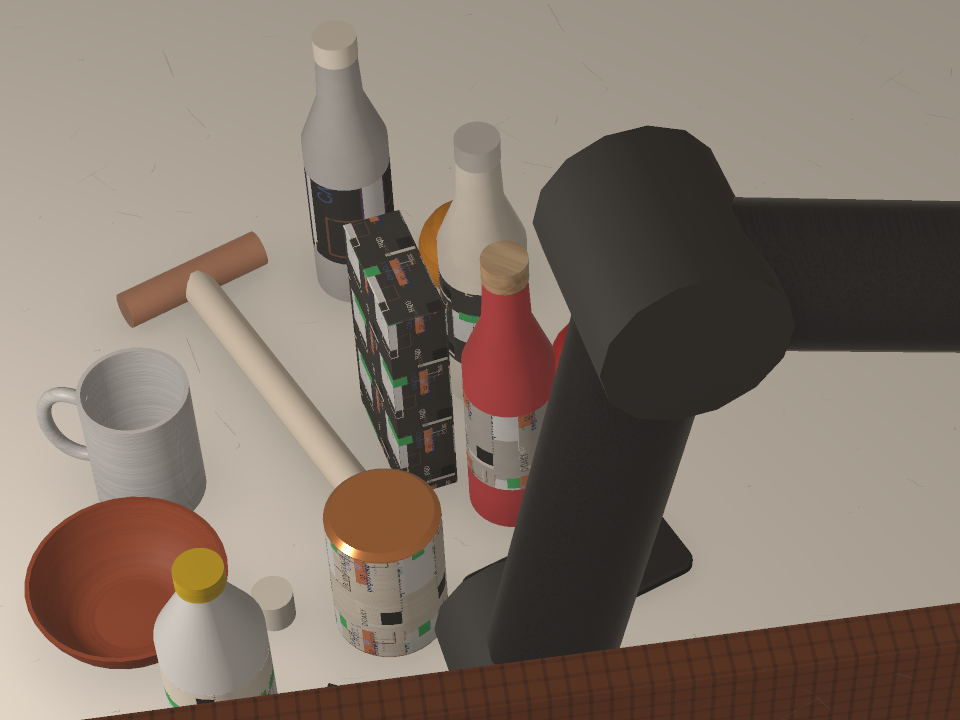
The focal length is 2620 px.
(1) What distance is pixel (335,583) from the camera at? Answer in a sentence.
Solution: I'd estimate 1.7 metres.
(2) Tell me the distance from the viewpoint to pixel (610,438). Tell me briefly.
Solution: Maybe 1.3 metres.
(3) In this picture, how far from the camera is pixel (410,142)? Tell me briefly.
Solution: Somewhere near 2.0 metres.
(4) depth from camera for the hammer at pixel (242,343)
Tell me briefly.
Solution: 1.8 metres.
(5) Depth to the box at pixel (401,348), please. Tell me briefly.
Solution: Maybe 1.7 metres.
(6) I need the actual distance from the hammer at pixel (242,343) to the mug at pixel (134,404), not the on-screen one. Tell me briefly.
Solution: Around 0.1 metres, point to point.
